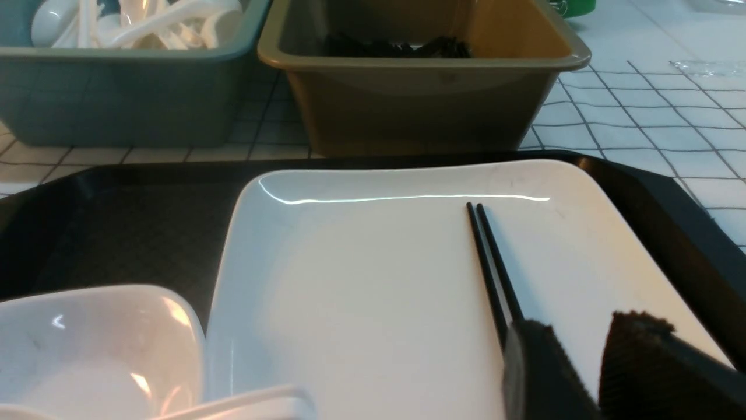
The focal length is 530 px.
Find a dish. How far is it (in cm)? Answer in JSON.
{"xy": [102, 345], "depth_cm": 26.1}
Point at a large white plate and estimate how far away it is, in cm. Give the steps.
Position in the image: (351, 315)
Edge pixels: (213, 302), (669, 283)
Size in the image = √((669 - 213)² + (302 - 283)²) = 456 px
Actual size ≈ 26.0 cm
Distance = focal length × actual size / size in the image = 530 × 26.0 / 456 = 30.2 cm
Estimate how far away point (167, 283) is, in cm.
31.5
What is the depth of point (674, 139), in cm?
48.2
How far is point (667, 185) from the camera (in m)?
0.361
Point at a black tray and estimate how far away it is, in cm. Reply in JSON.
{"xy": [123, 223], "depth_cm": 35.6}
